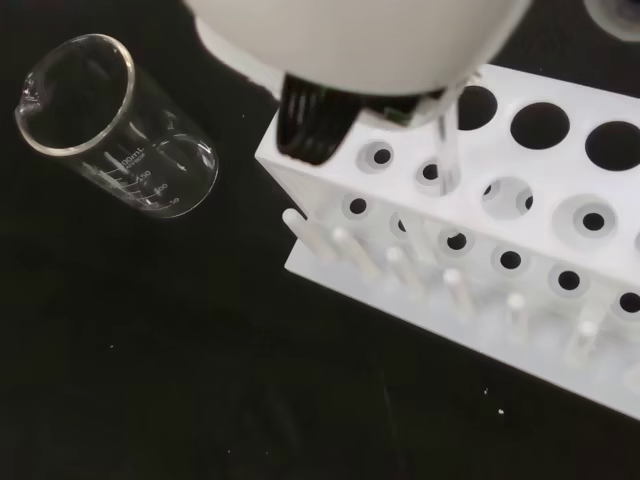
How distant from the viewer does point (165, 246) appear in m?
0.38

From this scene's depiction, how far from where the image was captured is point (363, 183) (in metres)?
0.26

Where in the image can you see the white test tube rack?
(546, 265)

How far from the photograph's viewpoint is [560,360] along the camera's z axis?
0.956 ft

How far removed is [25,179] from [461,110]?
0.987 ft

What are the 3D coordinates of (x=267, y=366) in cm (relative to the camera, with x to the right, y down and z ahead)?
(-3.1, 7.0, 33.7)

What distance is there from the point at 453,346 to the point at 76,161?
21.1 cm

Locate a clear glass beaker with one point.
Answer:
(115, 125)

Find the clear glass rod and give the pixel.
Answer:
(448, 140)

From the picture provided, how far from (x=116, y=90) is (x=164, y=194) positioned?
6.4 cm

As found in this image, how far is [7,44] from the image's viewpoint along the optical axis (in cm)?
48.4

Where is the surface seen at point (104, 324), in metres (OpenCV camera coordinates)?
(-0.133, 0.051, 0.376)

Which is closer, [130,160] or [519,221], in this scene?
[519,221]

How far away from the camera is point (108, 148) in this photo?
303mm

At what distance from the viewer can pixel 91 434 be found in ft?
1.16

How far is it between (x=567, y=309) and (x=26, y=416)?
1.028ft

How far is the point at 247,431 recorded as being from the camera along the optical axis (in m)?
0.33

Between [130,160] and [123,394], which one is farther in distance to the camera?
[123,394]

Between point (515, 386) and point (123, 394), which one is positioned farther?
point (123, 394)

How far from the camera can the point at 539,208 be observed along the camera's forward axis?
0.23 metres
